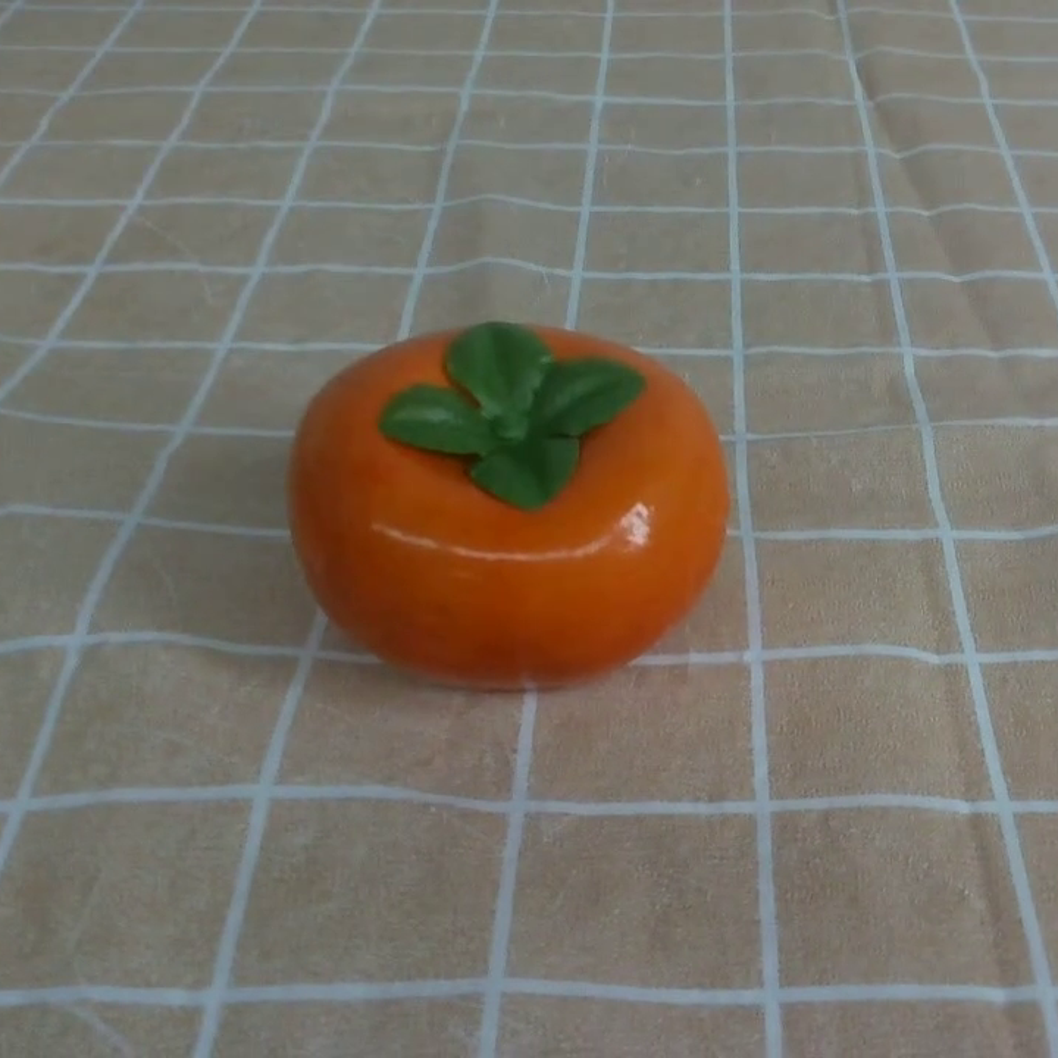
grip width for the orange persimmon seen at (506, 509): 8.7 centimetres.
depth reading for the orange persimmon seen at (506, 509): 25.0 centimetres.
